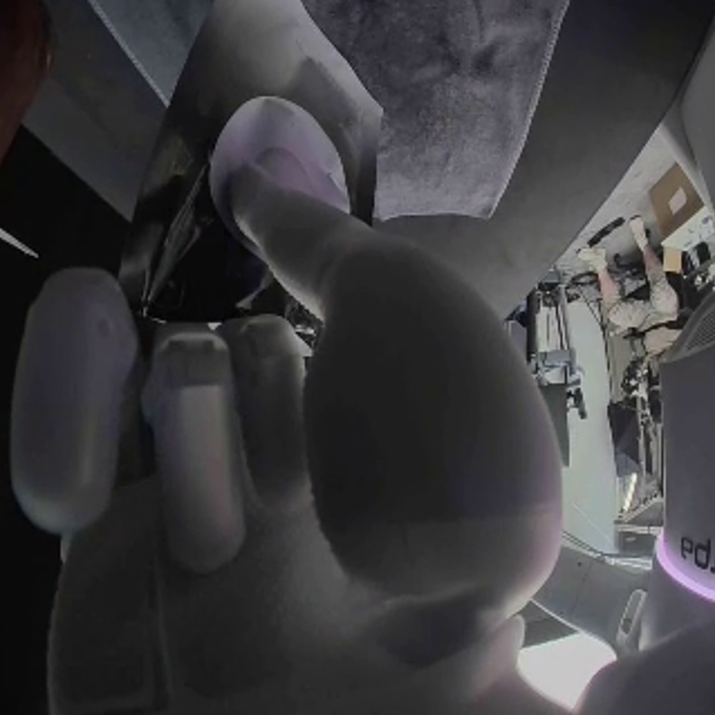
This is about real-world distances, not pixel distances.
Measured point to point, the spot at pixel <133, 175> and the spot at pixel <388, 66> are 25cm apart.
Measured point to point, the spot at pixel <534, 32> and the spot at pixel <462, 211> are 18cm apart.
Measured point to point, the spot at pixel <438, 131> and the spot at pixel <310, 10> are 13cm apart.
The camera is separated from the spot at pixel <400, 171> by 25cm.
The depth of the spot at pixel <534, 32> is 13cm.
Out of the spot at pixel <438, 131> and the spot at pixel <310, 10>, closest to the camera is the spot at pixel <310, 10>.
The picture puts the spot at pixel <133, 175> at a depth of 22cm.
